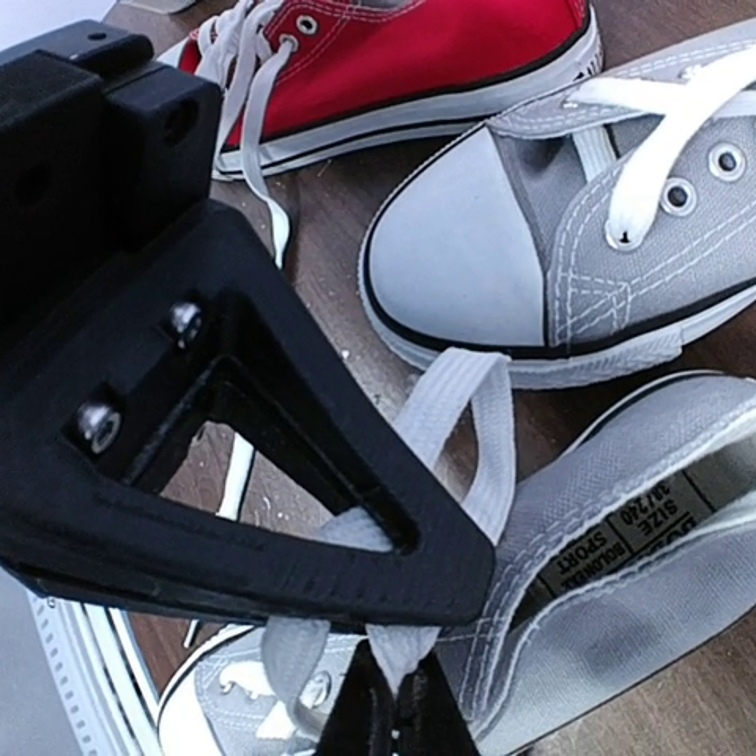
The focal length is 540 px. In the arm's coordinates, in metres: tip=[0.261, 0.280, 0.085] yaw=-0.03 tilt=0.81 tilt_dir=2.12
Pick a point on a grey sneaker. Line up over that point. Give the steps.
Grey sneaker: at (602, 224)
Going straight down, the gripper lands at: (513, 596)
Gap right in the picture: about 0.042 m
Gap up in the picture: about 0.092 m
Picture right, in the arm's axes = (cos(yaw), sin(yaw)) = (cos(-0.03), sin(-0.03)) = (1.000, -0.030)
Picture up, in the arm's axes = (-sin(yaw), cos(yaw)) = (0.030, 1.000)
Move = gap right * picture right + gap up * picture up = 0.042 * (1.000, -0.030) + 0.092 * (0.030, 1.000) = (0.045, 0.091) m
Goal = tip + move = (0.261, 0.280) + (0.045, 0.091) = (0.306, 0.371) m
Length of the move = sqrt(0.045^2 + 0.091^2) = 0.102 m
Lined up already (within 0.02 m)? 0.102 >= 0.02, so no
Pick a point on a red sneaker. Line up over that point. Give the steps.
Red sneaker: at (325, 79)
Going straight down, the gripper lands at: (513, 596)
Gap right in the picture: about -0.046 m
Gap up in the picture: about 0.187 m
Picture right, in the arm's axes = (cos(yaw), sin(yaw)) = (cos(-0.03), sin(-0.03)) = (1.000, -0.030)
Picture up, in the arm's axes = (-sin(yaw), cos(yaw)) = (0.030, 1.000)
Move = gap right * picture right + gap up * picture up = -0.046 * (1.000, -0.030) + 0.187 * (0.030, 1.000) = (-0.040, 0.188) m
Goal = tip + move = (0.261, 0.280) + (-0.040, 0.188) = (0.221, 0.468) m
Length of the move = sqrt((-0.040)^2 + 0.188^2) = 0.192 m
Lined up already (within 0.02 m)? 0.192 >= 0.02, so no
